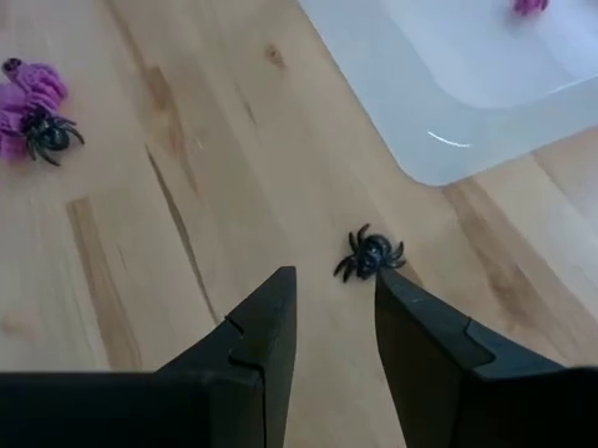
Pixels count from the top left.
### Which side of the fingers is the small black spider near x=375, y=255 on, and how far over?
The left-right offset of the small black spider near x=375, y=255 with respect to the end effector is 2.1 cm right.

### Is the gripper going to be short of the small black spider near x=375, y=255 even after moving 5 cm in the direction it points?
yep

